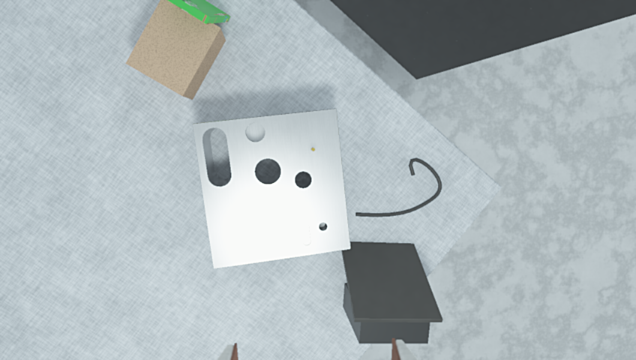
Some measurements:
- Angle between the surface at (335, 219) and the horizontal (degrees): 0 degrees
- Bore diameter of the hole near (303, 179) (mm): 20 millimetres
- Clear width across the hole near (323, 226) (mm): 11 millimetres
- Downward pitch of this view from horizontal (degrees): 80 degrees
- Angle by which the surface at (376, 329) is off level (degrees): 0 degrees
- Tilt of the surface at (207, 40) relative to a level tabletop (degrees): 1 degree
